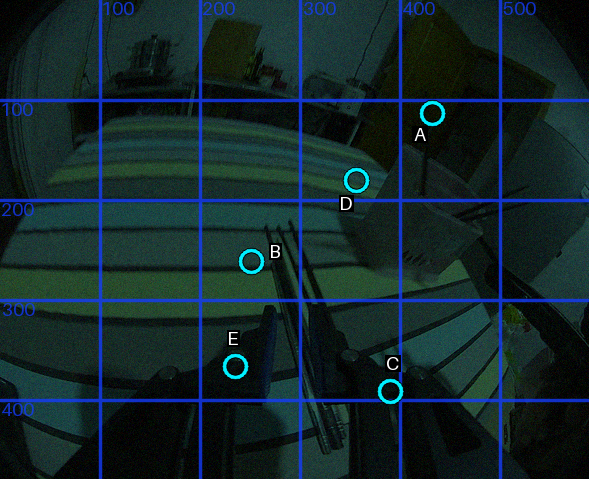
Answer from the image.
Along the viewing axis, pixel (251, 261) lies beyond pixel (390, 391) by 15.8 centimeters.
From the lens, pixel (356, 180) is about 44.8 centimeters away.
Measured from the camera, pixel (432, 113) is 131.2 centimeters away.
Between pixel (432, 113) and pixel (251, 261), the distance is 197.3 centimeters.
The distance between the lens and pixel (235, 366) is 7.1 centimeters.
